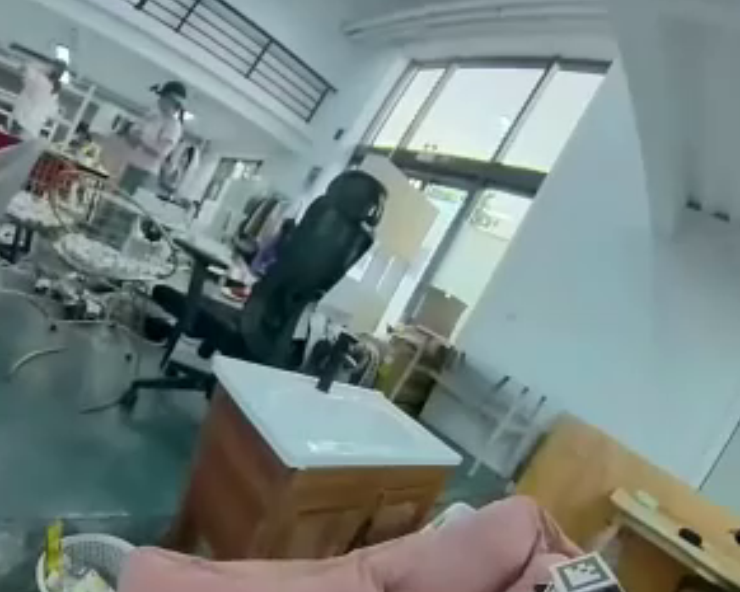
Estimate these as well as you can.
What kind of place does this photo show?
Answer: It shows a cluttered indoor workshop or studio with a high ceiling and tall windows.
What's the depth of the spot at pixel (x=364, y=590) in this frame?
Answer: 0.53 metres
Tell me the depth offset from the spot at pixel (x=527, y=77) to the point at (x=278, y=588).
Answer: -4.43 metres
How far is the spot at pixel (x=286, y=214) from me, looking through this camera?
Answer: 6.45 metres
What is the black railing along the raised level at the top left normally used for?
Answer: It is used to stop people from falling off the edge of the upper level.
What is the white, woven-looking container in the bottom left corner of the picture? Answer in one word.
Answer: Basket
